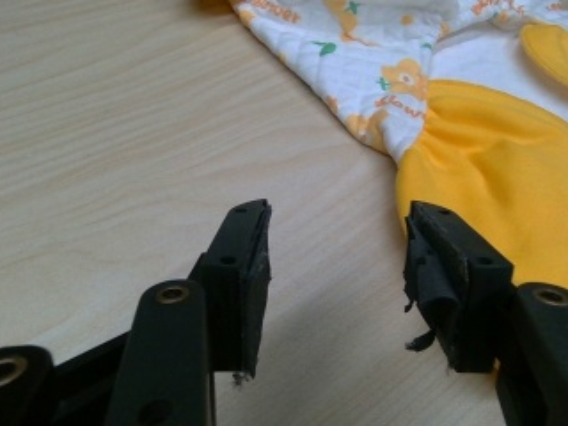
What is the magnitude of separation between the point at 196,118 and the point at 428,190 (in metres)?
0.11

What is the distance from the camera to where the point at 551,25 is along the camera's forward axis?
20.8 cm

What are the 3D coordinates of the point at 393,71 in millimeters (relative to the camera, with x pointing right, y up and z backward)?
(55, 71, -191)

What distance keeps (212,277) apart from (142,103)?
139mm

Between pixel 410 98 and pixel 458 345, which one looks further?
pixel 410 98

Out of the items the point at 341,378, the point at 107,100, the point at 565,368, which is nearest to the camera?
the point at 565,368

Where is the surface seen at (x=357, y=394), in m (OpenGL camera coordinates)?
(0.022, -0.054, -0.113)

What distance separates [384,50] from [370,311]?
143 millimetres

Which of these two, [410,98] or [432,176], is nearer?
[432,176]

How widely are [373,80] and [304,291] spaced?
0.11 m

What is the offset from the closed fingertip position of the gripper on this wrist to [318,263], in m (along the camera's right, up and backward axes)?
(-0.004, -0.011, -0.025)

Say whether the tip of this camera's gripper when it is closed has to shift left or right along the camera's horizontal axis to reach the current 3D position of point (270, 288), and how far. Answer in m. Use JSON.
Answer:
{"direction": "left", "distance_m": 0.021}

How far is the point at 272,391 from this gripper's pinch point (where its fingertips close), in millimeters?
49

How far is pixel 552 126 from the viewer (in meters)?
0.16

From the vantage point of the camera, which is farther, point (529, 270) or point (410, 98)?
point (410, 98)

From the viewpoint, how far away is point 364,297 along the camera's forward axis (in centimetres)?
13.1

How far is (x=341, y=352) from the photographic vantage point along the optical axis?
4.73 inches

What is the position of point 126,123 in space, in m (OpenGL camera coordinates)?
(-0.070, 0.040, -0.176)

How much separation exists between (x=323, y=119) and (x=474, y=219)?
8.0 cm

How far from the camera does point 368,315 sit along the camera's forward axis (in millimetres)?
127

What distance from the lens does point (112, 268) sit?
0.14m

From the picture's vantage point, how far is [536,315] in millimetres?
59

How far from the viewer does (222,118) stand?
0.587ft

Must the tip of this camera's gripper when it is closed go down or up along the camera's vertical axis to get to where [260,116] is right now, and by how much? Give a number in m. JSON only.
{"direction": "up", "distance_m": 0.052}

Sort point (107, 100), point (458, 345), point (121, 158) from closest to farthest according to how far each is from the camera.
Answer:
point (458, 345) → point (121, 158) → point (107, 100)

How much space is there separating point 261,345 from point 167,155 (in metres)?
0.09

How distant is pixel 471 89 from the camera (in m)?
0.18
